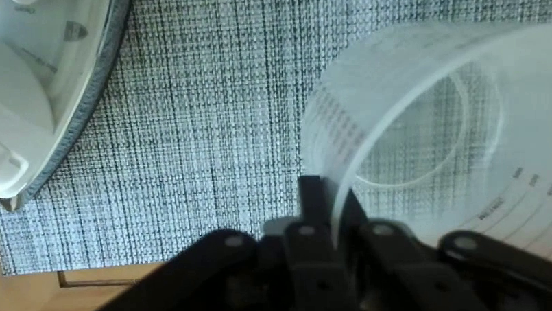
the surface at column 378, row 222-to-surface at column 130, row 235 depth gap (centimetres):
14.0
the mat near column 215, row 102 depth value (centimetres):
25.2
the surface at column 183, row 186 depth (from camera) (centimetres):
26.8
